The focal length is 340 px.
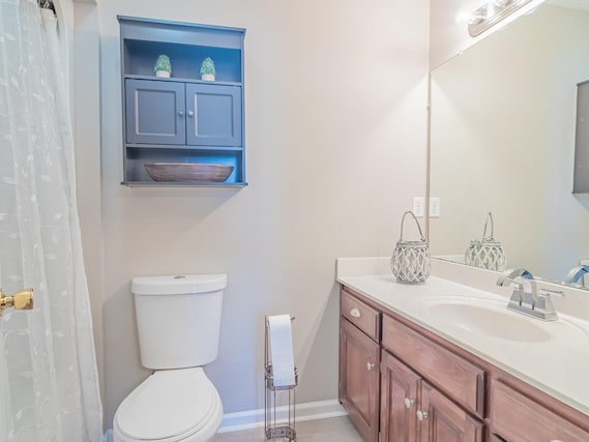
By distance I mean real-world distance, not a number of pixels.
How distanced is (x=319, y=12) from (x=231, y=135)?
2.94 ft

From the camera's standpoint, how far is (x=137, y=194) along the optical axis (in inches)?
67.3

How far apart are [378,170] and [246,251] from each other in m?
0.90

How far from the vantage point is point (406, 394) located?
134 centimetres

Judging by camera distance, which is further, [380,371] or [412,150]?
[412,150]

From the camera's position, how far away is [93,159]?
162 centimetres

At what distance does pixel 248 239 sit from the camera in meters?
1.87

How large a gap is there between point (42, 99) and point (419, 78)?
1.91m

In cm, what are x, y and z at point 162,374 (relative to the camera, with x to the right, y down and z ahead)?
(-61, 71, 156)

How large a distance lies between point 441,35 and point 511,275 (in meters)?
1.43

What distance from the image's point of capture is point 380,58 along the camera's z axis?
2018mm

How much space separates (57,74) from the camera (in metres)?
1.24

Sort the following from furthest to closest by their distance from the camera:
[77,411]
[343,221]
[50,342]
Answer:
[343,221] → [77,411] → [50,342]

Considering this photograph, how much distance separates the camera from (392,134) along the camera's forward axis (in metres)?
2.06

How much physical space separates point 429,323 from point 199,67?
1.61 metres

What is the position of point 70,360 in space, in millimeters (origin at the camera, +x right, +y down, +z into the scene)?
(-863, 539, 1291)

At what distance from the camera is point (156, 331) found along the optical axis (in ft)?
5.29

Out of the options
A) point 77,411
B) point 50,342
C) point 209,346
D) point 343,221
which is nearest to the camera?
point 50,342

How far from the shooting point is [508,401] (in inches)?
35.7

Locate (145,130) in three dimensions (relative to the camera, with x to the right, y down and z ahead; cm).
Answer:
(-70, -42, 157)

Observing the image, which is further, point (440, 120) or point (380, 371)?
point (440, 120)

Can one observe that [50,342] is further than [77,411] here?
No

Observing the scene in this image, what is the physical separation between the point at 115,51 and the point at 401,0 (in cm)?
161
